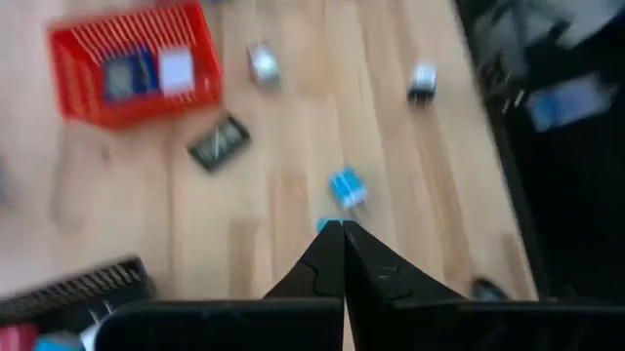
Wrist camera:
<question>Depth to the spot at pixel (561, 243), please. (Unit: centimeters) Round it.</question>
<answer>35 cm</answer>
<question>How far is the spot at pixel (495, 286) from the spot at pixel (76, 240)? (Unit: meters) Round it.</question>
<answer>0.42 m</answer>
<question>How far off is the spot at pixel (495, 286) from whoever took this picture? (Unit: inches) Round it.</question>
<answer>13 in</answer>
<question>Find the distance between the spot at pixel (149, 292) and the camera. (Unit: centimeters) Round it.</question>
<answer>28 cm</answer>
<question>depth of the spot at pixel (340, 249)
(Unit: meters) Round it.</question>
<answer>0.08 m</answer>
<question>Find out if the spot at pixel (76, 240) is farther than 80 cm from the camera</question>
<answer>No</answer>
